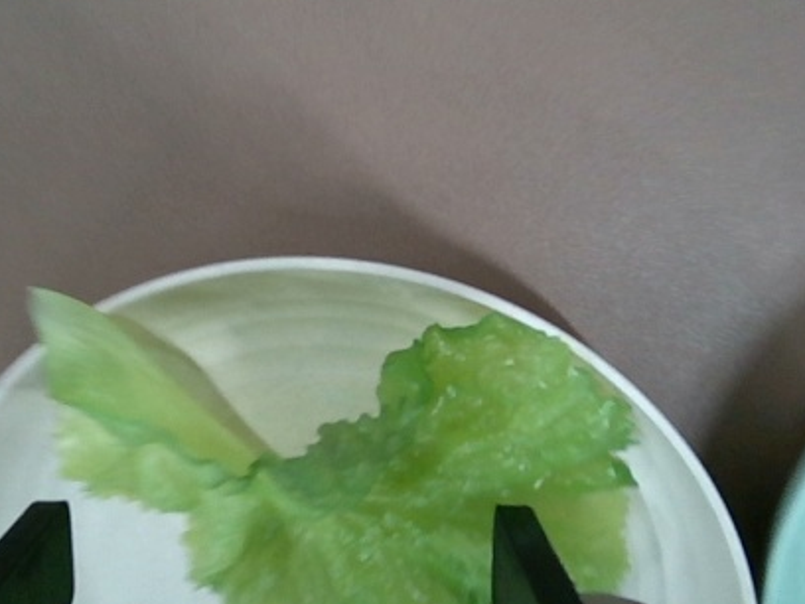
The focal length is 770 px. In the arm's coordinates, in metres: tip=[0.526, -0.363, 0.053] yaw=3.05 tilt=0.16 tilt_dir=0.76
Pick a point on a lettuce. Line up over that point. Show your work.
Lettuce: pixel (405, 510)
Going straight down, the gripper lands at: (290, 522)
Error right in the picture ≈ 0.026 m
Error up in the picture ≈ 0.008 m
Picture right, in the arm's axes = (cos(yaw), sin(yaw)) = (cos(3.05), sin(3.05)) = (-0.996, 0.091)
Picture up, in the arm's axes = (-sin(yaw), cos(yaw)) = (-0.091, -0.996)
Move = error right × picture right + error up × picture up = 0.026 × (-0.996, 0.091) + 0.008 × (-0.091, -0.996) = (-0.027, -0.006) m
New position = tip + move = (0.526, -0.363) + (-0.027, -0.006) = (0.499, -0.369) m
Length of the move = √((-0.027)² + (-0.006)²) = 0.028 m
Lined up before moving (within 0.02 m)? 0.028 ≥ 0.02, so no
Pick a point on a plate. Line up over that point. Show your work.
Plate: pixel (285, 314)
Going straight down, the gripper lands at: (290, 522)
Error right in the picture ≈ -0.005 m
Error up in the picture ≈ 0.042 m
Picture right, in the arm's axes = (cos(yaw), sin(yaw)) = (cos(3.05), sin(3.05)) = (-0.996, 0.091)
Picture up, in the arm's axes = (-sin(yaw), cos(yaw)) = (-0.091, -0.996)
Move = error right × picture right + error up × picture up = -0.005 × (-0.996, 0.091) + 0.042 × (-0.091, -0.996) = (0.001, -0.042) m
New position = tip + move = (0.526, -0.363) + (0.001, -0.042) = (0.527, -0.405) m
Length of the move = √(0.001² + (-0.042)²) = 0.042 m
Lined up before moving (within 0.02 m)? 0.042 ≥ 0.02, so no
